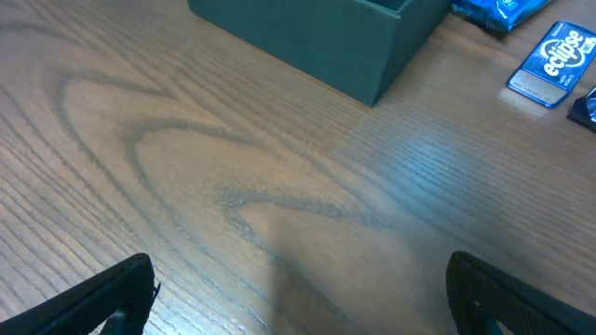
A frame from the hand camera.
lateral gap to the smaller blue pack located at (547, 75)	right by 18.7 centimeters
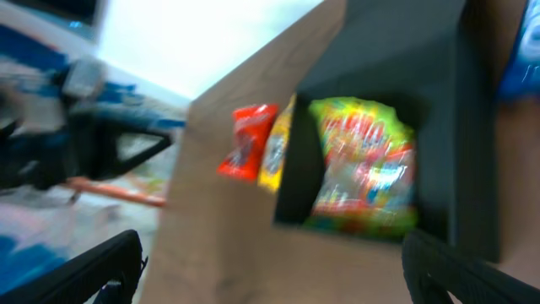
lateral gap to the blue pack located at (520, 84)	right by 20.0 centimeters
